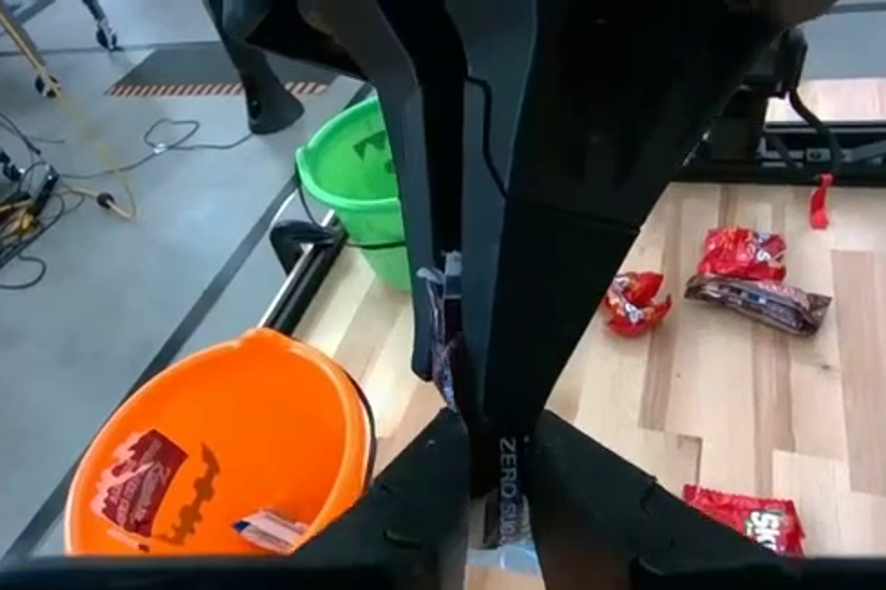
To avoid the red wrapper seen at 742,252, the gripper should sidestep left.
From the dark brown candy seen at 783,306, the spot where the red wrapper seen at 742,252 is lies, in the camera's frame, 1.5 cm to the left, 4.5 cm up and 3.3 cm forward.
